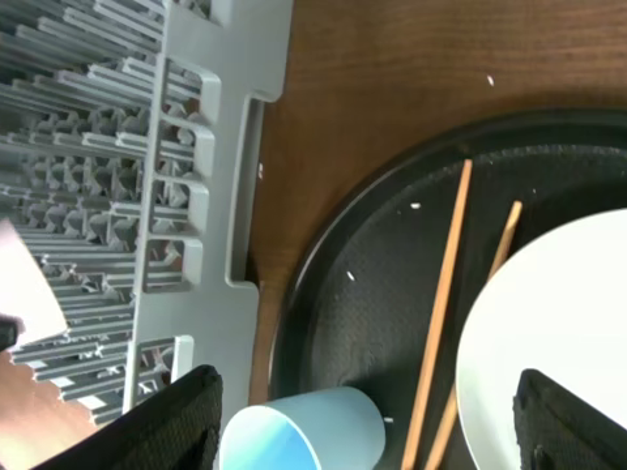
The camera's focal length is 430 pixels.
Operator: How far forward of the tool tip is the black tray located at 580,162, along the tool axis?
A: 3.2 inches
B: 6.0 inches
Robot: B
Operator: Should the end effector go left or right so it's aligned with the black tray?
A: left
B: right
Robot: B
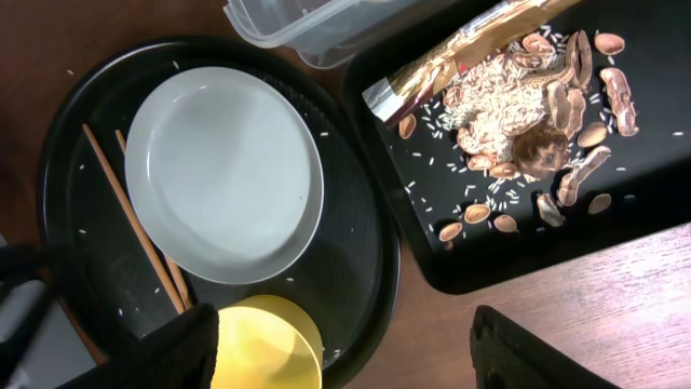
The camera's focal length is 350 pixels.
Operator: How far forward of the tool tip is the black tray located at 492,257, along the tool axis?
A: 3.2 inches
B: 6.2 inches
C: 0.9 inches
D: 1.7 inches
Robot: B
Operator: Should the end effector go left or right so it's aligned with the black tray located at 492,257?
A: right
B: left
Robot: A
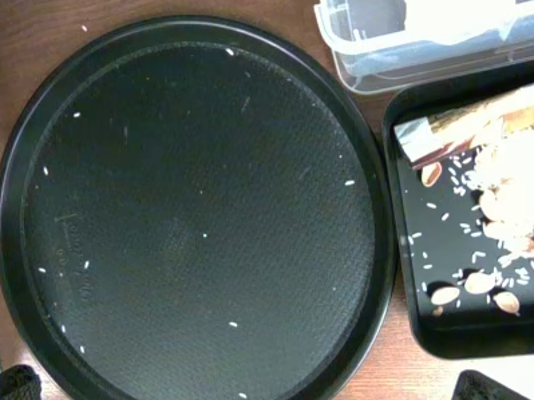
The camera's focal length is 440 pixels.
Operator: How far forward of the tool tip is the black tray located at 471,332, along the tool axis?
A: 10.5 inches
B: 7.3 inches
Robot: B
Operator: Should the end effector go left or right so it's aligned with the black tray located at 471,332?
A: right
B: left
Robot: A
